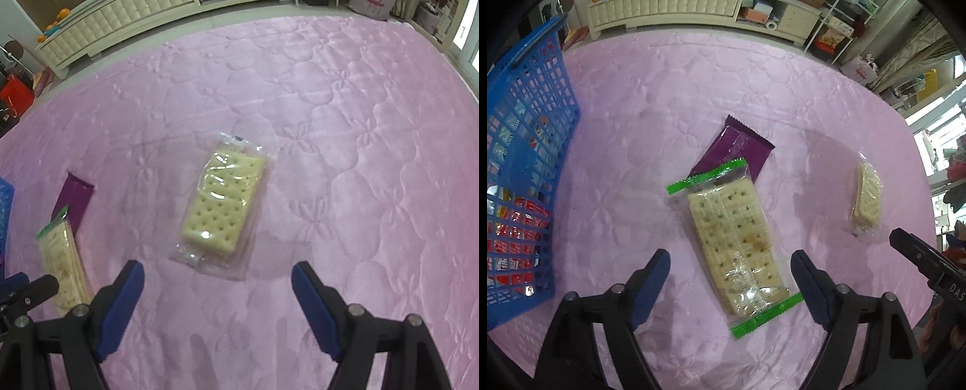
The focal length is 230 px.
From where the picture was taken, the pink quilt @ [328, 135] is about 20 cm away.
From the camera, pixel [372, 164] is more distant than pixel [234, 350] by 4 cm.
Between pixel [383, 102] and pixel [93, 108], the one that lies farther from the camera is pixel [93, 108].
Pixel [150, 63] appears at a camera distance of 28 cm.
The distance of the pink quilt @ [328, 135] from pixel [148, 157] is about 18 cm.
